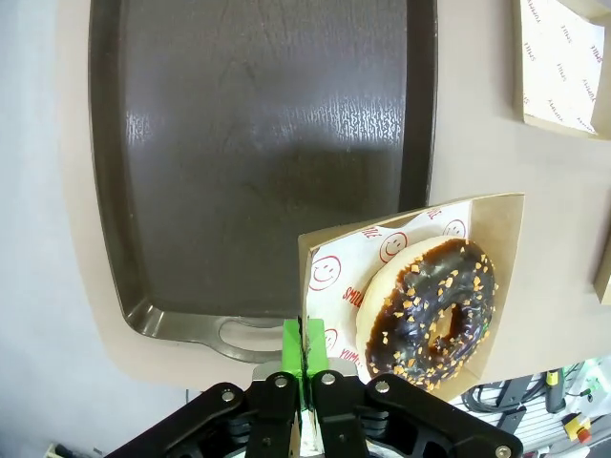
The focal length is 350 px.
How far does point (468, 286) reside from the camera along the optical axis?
154mm

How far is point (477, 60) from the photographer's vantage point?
251mm

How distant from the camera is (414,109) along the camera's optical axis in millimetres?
262

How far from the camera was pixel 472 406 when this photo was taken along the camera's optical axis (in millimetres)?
597

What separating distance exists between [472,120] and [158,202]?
292 millimetres

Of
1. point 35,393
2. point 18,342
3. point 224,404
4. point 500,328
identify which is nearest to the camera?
point 224,404

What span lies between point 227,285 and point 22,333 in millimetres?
1992

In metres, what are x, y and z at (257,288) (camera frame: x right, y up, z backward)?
(-0.046, -0.053, -0.328)

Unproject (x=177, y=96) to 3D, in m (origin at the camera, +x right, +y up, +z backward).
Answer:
(-0.108, 0.116, -0.263)

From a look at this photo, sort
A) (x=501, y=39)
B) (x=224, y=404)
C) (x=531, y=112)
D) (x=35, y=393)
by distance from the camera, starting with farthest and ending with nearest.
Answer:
(x=35, y=393)
(x=531, y=112)
(x=501, y=39)
(x=224, y=404)

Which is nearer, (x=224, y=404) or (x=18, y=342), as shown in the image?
(x=224, y=404)

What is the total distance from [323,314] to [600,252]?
397 mm

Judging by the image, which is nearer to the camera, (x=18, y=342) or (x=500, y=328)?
(x=500, y=328)

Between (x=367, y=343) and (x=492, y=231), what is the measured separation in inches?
3.48

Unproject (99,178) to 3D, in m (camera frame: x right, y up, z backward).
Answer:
(-0.182, 0.048, -0.266)

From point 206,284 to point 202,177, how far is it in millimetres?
106

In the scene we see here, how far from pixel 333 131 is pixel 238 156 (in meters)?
0.082

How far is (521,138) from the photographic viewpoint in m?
0.274

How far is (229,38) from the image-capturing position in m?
0.247

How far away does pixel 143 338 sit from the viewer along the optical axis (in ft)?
1.176

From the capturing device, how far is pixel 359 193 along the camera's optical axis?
0.293m

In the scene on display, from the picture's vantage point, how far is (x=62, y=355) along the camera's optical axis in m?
1.496

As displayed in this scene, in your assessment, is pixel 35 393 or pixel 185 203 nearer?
pixel 185 203
